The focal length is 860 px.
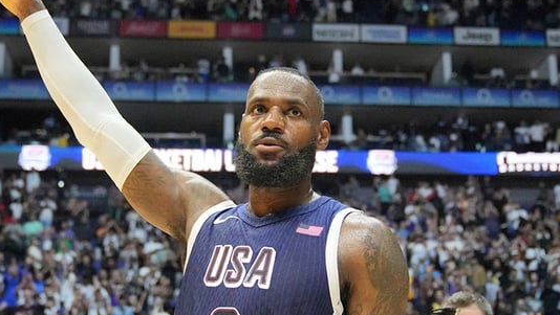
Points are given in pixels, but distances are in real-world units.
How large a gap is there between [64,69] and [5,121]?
28189mm

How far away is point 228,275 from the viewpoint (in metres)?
2.26

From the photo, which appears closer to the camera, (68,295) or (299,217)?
(299,217)

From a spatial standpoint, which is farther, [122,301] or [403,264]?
[122,301]

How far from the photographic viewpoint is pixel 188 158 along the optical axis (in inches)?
987

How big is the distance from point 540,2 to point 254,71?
11.1m

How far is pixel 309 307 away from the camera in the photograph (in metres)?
2.13

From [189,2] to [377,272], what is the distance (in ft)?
92.6

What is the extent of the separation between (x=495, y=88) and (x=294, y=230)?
27.1 meters

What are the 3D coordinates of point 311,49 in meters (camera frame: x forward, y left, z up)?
(30.04, -1.12, 3.78)

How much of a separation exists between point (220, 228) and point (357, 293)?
1.52 feet

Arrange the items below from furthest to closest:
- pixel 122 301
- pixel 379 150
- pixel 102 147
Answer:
pixel 379 150
pixel 122 301
pixel 102 147

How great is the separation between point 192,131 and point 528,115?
38.5ft

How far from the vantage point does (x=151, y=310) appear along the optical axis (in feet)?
53.8

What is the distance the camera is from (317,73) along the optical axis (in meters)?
29.0

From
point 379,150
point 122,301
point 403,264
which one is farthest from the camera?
point 379,150

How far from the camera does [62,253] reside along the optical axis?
60.3 feet

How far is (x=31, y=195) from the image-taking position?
2192 cm

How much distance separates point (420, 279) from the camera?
17875mm

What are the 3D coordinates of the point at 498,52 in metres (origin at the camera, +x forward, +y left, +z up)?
(30.72, -7.82, 3.75)

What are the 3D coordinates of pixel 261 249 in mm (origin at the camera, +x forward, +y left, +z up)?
(2274, 49, -245)

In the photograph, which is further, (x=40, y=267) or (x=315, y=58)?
(x=315, y=58)

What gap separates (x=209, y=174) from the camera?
26.1 metres
